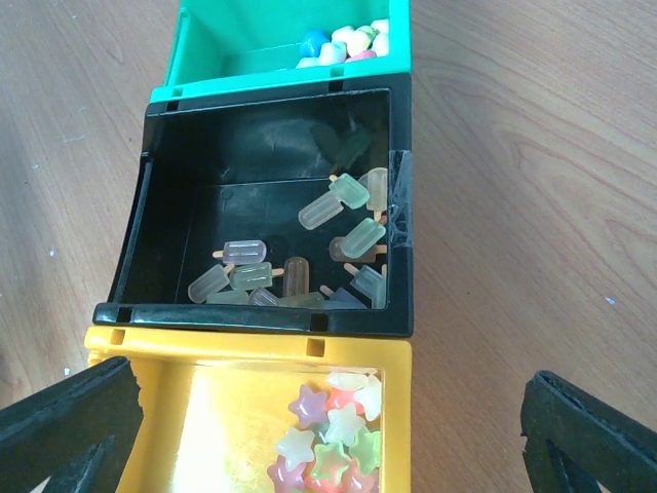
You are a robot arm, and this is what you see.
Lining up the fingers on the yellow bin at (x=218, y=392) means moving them 6.7 cm left and 10.5 cm down.
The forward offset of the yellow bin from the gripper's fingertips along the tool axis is 9.9 cm.
